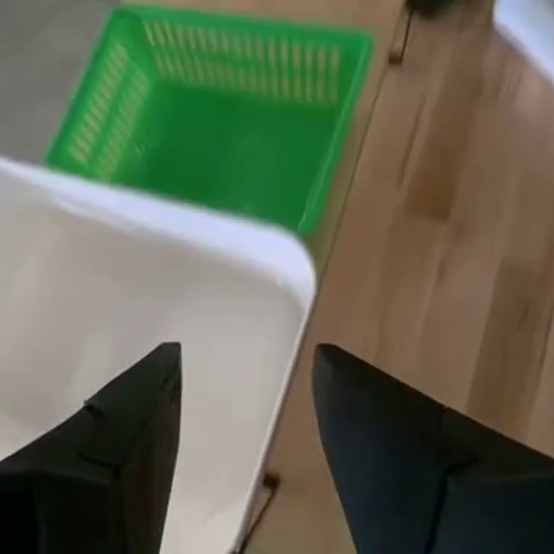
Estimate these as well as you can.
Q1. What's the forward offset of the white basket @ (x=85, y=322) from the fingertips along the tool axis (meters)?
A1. 0.184 m

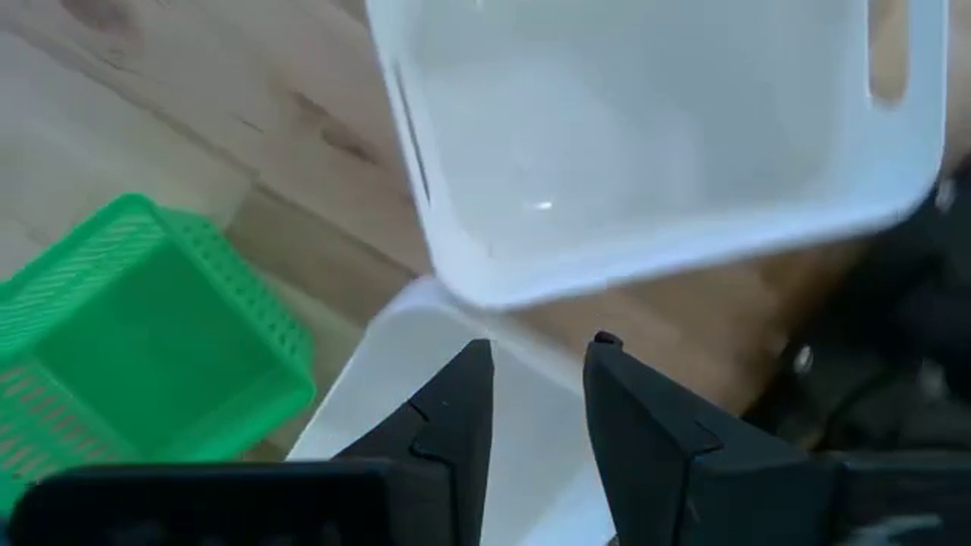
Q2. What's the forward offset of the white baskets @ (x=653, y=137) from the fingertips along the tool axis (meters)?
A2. 0.165 m

